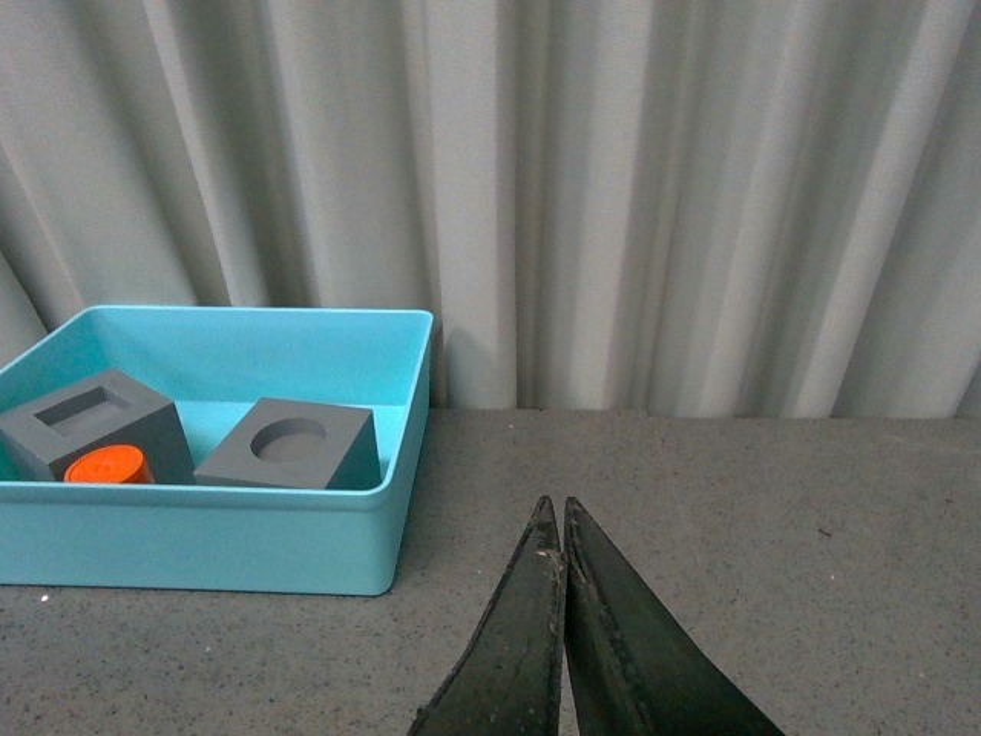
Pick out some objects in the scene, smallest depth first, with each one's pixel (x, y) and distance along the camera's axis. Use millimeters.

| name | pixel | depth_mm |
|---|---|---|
| light blue bin | [261, 566] | 387 |
| orange cylinder | [112, 463] | 394 |
| gray block | [42, 436] | 420 |
| gray block | [279, 443] | 434 |
| gray curtain | [682, 207] | 536 |

